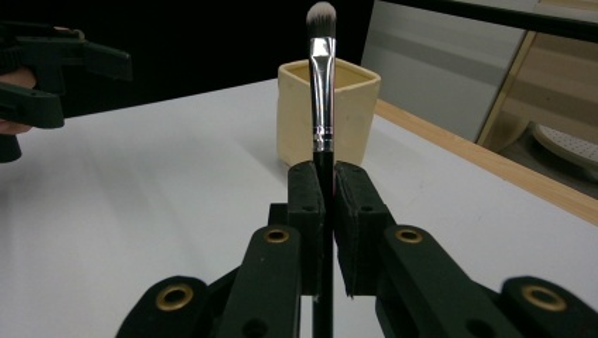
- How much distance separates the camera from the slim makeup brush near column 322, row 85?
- ~0.088 metres.
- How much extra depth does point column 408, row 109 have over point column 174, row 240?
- ~1.344 metres.
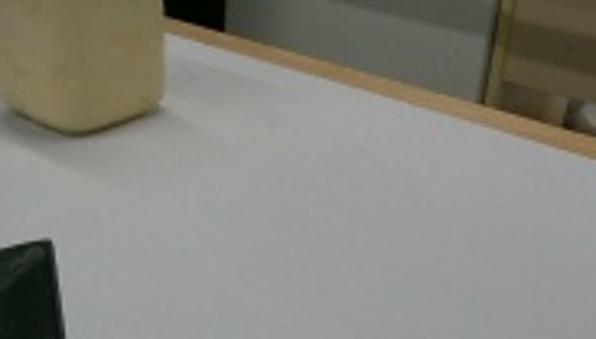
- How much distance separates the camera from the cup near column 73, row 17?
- ~0.385 metres.
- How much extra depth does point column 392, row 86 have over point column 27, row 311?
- ~0.518 metres.
